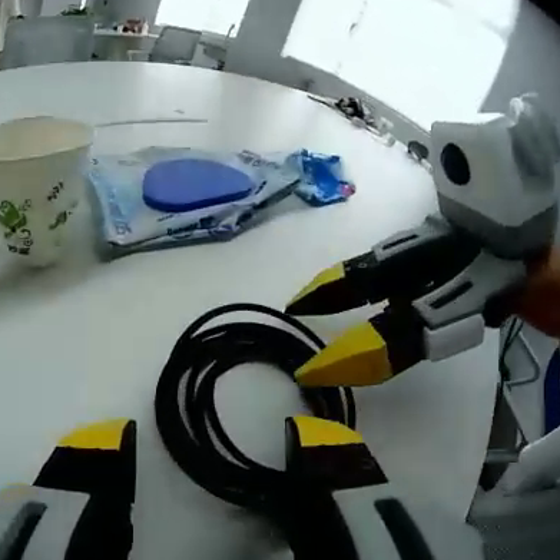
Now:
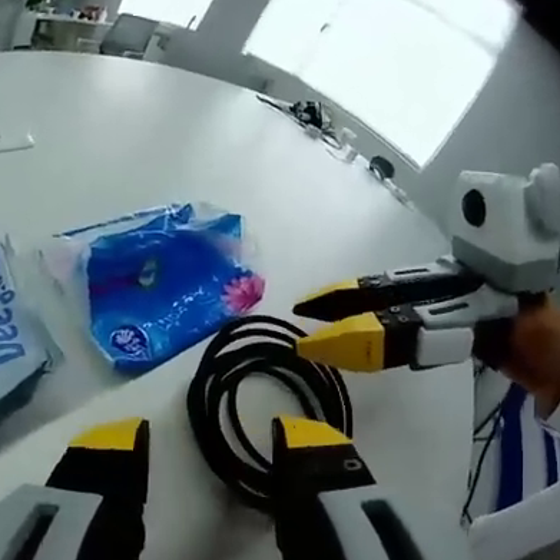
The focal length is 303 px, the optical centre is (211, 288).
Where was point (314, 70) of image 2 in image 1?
[349, 68]
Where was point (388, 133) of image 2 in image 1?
[422, 121]
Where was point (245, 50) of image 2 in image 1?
[284, 53]
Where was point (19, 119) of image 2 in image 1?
[184, 105]
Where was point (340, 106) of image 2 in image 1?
[378, 101]
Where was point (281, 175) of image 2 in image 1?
[345, 150]
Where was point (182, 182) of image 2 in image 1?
[297, 147]
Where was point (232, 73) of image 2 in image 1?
[276, 75]
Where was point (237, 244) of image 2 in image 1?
[339, 170]
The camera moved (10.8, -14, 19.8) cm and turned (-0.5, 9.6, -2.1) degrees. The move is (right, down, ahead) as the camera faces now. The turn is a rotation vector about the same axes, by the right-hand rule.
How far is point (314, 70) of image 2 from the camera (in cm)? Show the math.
Same point in image 1: (349, 68)
Lens distortion: too large to triangulate
Estimated depth ≈ 172.9 cm
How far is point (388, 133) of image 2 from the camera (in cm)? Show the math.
Same point in image 1: (422, 121)
Lens distortion: too large to triangulate
Estimated depth ≈ 158.9 cm
